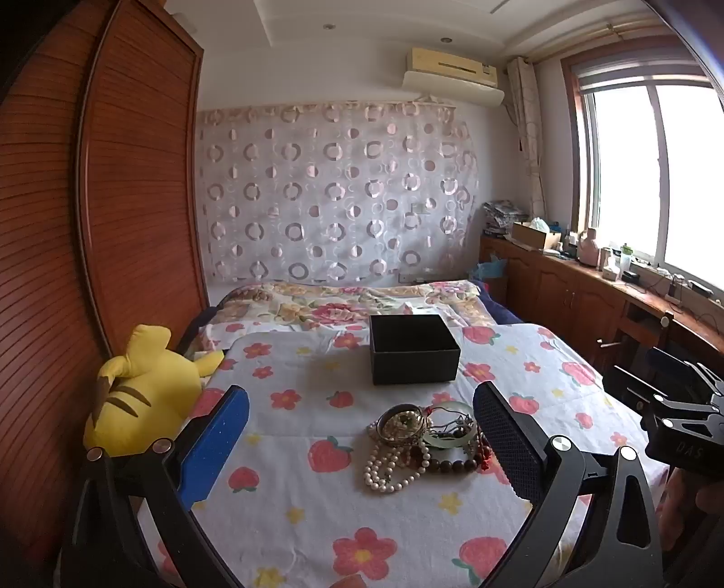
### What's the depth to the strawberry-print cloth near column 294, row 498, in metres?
0.224

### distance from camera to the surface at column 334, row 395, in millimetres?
379

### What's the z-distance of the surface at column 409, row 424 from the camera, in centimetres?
29.7

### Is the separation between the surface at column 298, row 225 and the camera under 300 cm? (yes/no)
Yes.

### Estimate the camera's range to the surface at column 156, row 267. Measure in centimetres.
82.5

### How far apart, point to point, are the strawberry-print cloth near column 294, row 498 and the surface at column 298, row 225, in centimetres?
207.3

